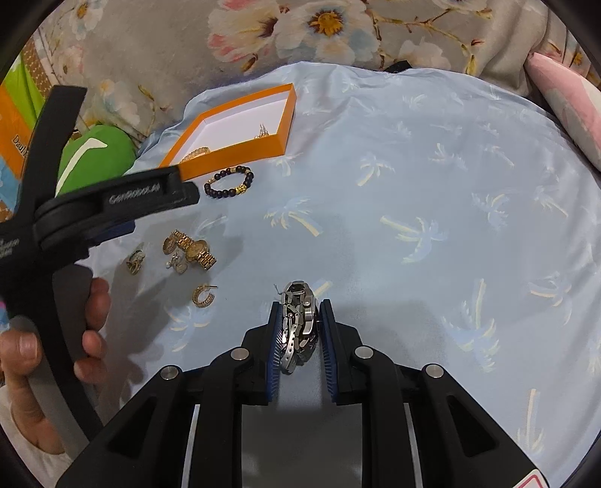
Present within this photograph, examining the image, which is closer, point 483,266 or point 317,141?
point 483,266

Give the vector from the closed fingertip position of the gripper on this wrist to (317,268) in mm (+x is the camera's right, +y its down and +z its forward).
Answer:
(9, -26, 19)

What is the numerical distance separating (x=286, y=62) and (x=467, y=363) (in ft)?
1.908

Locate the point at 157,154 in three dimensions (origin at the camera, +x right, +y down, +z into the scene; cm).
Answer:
(-33.2, -22.4, 42.5)

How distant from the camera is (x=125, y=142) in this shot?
0.474m

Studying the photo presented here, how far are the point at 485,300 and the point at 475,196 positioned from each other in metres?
0.099

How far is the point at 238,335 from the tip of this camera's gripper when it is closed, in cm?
4.1

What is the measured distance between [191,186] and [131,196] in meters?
0.077

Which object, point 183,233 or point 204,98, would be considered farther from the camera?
point 204,98

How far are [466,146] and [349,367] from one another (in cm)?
27.4

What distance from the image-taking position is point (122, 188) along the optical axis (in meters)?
0.083

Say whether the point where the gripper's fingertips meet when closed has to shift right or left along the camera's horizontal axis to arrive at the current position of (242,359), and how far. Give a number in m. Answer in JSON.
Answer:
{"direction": "left", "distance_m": 0.021}

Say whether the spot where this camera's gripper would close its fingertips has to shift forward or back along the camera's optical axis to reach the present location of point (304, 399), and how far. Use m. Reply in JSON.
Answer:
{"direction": "back", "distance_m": 0.030}

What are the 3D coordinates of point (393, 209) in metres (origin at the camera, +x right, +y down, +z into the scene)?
(0.069, -0.033, 0.166)

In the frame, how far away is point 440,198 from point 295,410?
180mm

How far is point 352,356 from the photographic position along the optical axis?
0.241ft

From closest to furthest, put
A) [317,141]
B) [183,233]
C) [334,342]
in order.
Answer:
[334,342]
[183,233]
[317,141]

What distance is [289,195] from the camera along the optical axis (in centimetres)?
20.6

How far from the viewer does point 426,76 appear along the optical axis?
0.304m

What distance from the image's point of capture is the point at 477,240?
0.129m

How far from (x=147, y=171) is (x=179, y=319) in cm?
10.5

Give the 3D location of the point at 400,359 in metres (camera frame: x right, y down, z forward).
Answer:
(0.049, 0.053, 0.100)

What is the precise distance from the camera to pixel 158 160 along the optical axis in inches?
15.68

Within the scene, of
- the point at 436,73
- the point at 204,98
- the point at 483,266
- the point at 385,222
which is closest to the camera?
the point at 483,266

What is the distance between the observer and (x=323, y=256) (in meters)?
0.153

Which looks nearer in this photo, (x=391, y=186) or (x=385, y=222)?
(x=385, y=222)

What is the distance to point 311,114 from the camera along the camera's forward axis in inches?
12.95
